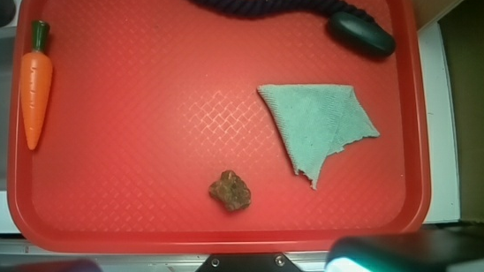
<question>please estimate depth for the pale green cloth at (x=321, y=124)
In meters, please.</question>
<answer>About 0.282 meters.</answer>
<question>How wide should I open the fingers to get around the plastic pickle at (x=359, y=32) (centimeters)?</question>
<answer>About 2.7 centimeters.</answer>
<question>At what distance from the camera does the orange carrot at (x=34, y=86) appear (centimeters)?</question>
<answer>About 26.9 centimeters.</answer>
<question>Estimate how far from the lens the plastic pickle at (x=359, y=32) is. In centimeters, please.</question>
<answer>About 27.5 centimeters.</answer>
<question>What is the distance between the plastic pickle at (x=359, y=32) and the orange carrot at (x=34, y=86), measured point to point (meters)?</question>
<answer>About 0.320 meters.</answer>
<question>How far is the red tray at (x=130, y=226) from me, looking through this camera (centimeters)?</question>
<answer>About 28.0 centimeters.</answer>
